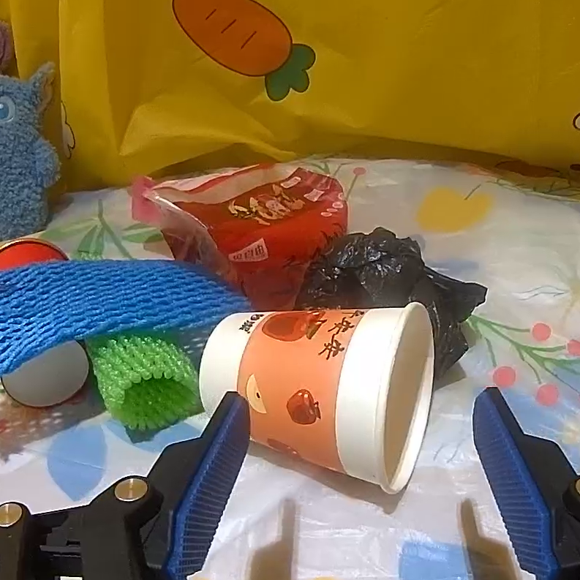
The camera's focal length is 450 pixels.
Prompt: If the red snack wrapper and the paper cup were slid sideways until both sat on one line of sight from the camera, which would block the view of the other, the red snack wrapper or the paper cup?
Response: The paper cup.

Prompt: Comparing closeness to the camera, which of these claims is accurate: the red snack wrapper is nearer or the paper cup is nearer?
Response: The paper cup is nearer.

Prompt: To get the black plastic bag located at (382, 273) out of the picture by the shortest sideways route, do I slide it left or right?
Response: Right.

